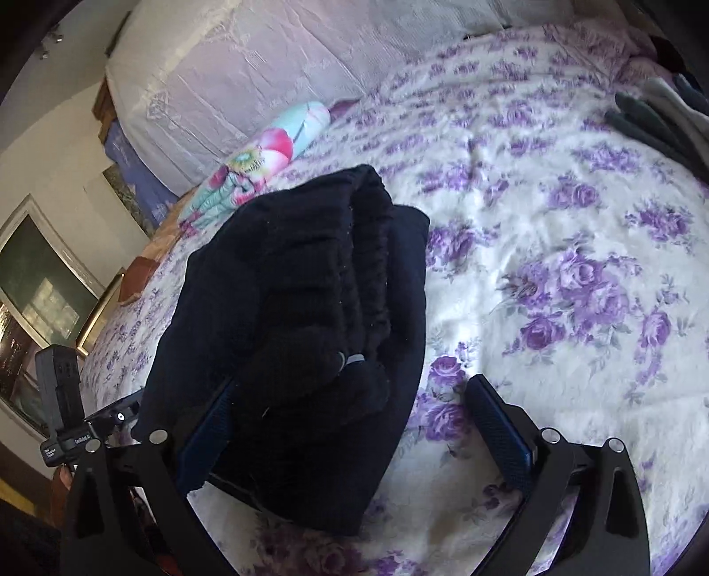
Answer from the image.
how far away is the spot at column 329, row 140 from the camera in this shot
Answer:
Looks like 24.1 inches.
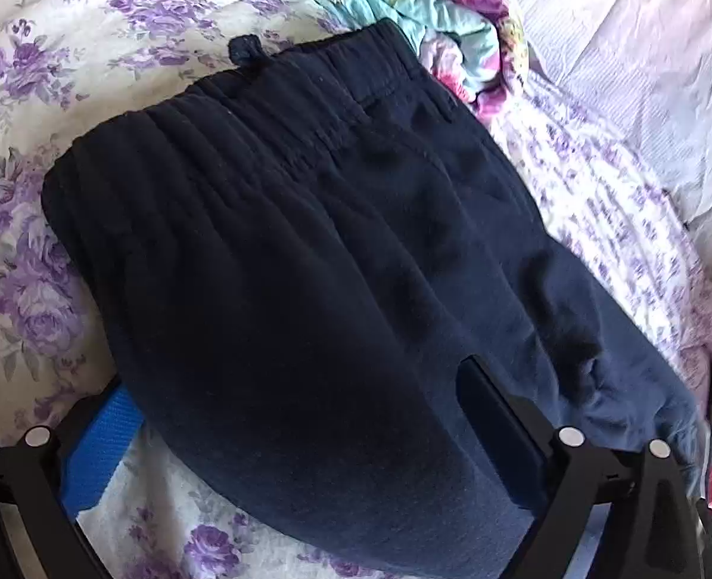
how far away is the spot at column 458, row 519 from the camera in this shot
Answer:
Looks like 3.2 inches.
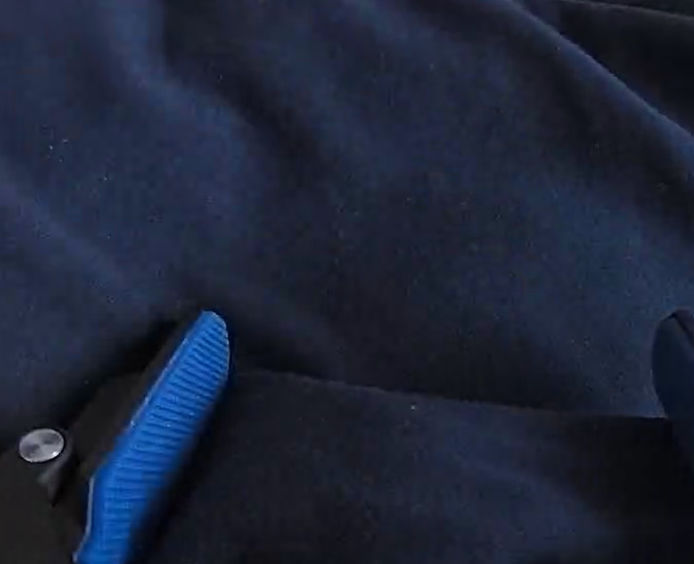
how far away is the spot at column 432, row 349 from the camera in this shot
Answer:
Looks like 4.4 inches.
